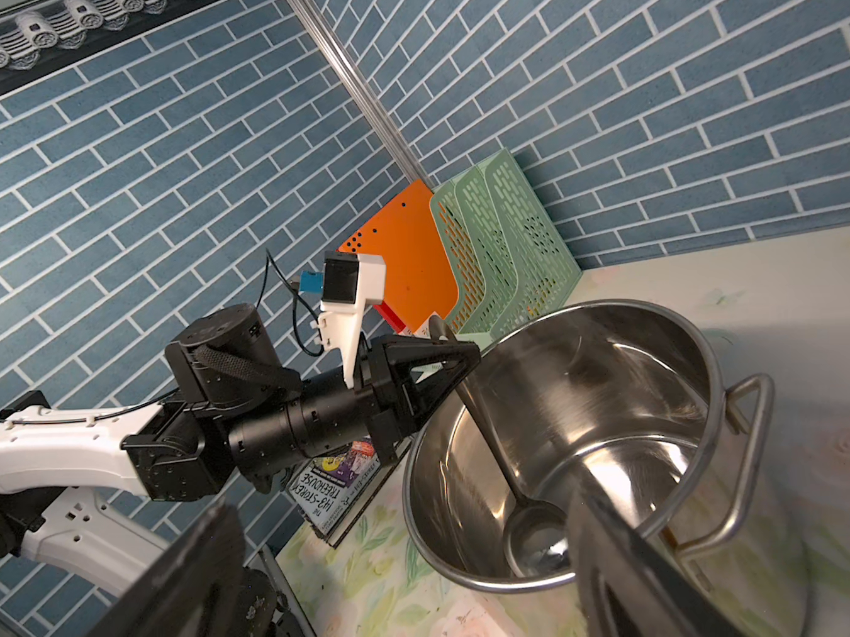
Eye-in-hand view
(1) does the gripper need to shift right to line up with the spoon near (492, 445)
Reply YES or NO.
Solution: YES
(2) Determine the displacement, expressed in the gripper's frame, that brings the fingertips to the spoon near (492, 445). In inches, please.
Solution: Using the gripper's own axes, the move from the fingertips to the spoon near (492, 445) is 3.8 inches to the right, 9.7 inches down and 9.8 inches forward.
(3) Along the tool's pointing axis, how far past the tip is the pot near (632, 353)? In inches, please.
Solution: About 10.6 inches, forward only.
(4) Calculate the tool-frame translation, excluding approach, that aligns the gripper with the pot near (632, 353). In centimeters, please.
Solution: To line the gripper up with the pot near (632, 353) in its own frame, it should move 22.5 centimeters to the right and 15.6 centimeters down.
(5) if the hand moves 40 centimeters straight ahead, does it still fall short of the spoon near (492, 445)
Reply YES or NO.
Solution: NO
